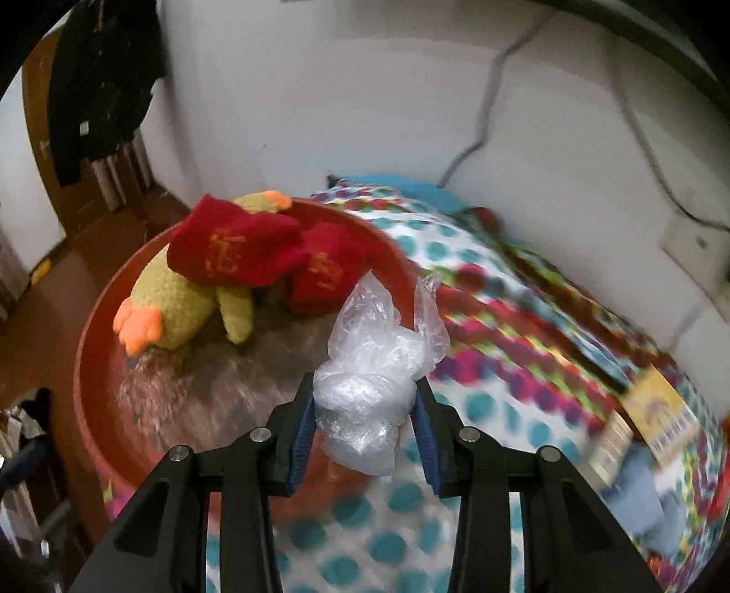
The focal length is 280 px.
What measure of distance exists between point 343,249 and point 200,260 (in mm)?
122

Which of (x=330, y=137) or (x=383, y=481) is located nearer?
(x=383, y=481)

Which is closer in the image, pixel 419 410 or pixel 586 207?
pixel 419 410

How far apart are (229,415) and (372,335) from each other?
0.472 feet

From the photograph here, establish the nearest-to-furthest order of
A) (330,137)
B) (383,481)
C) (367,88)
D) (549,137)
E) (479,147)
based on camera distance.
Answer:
(383,481)
(549,137)
(479,147)
(367,88)
(330,137)

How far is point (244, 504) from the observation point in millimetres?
50

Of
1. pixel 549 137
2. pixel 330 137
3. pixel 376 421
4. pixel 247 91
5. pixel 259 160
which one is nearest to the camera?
pixel 376 421

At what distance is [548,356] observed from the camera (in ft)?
0.737

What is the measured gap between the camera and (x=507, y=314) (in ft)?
0.824

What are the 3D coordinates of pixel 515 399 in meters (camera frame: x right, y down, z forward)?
(0.123, 0.074, 0.198)

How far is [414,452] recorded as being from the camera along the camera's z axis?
6.77 inches

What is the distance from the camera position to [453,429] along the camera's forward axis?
0.080 m

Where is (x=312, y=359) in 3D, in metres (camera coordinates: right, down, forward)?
(-0.041, 0.039, 0.216)

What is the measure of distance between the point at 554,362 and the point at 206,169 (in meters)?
1.175

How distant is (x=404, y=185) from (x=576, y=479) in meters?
0.381

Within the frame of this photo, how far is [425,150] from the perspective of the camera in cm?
33.0

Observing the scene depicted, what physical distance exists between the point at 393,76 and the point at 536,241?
0.949 ft

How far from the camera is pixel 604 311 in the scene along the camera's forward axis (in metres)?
0.239

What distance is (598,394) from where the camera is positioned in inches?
7.69

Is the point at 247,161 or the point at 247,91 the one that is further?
the point at 247,161

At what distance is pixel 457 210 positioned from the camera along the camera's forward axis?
0.317 metres

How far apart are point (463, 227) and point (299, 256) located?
202 millimetres

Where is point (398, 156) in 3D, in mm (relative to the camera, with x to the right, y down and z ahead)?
(49, -222, 364)
